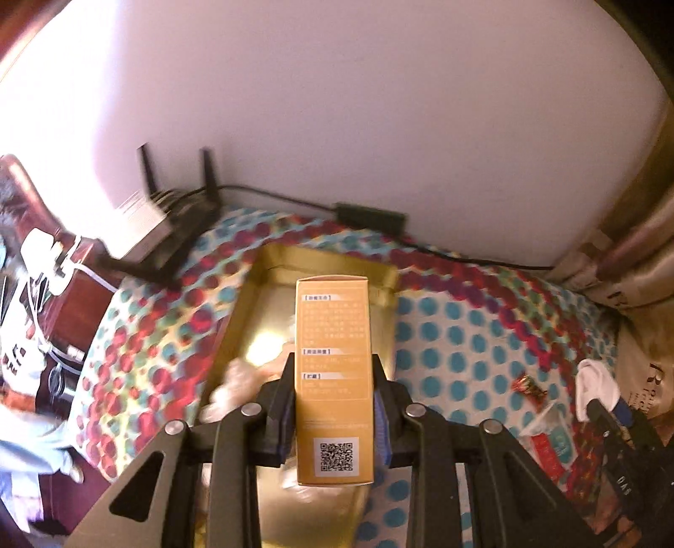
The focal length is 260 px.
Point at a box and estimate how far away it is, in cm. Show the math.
Location: (333, 350)
Opposite edges: (295, 381), (372, 380)
Size in pixels = √((372 − 295)² + (381 − 380)²) = 77 px
True size ≈ 3.0 cm
Depth = focal length × true size / size in pixels = 260 × 3.0 / 77 = 10.1 cm
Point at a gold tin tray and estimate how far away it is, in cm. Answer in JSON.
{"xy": [274, 259], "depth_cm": 29.6}
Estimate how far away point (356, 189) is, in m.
0.324
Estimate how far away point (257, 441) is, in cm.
7.0
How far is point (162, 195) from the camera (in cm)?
31.4
